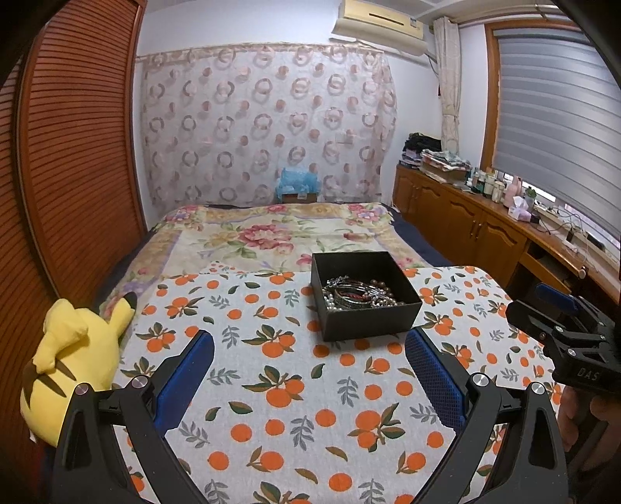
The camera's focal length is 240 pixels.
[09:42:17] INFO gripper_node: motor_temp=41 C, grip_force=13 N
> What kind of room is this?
A bedroom
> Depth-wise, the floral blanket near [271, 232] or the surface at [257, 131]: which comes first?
The nearer to the camera, of the floral blanket near [271, 232] and the surface at [257, 131], is the floral blanket near [271, 232].
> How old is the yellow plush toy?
Can't tell from the photo
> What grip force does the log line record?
13 N
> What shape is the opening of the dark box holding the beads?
Roughly rectangular
